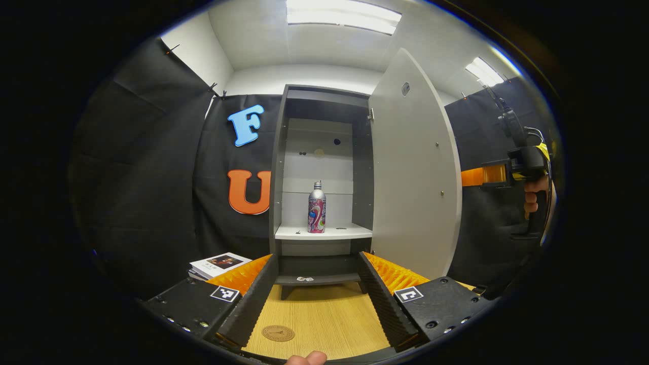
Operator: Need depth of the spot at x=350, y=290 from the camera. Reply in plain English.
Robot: The depth is 556 mm.
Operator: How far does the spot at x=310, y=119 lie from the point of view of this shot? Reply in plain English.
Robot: 793 mm.
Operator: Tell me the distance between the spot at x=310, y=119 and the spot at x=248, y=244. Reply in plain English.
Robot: Close to 868 mm.
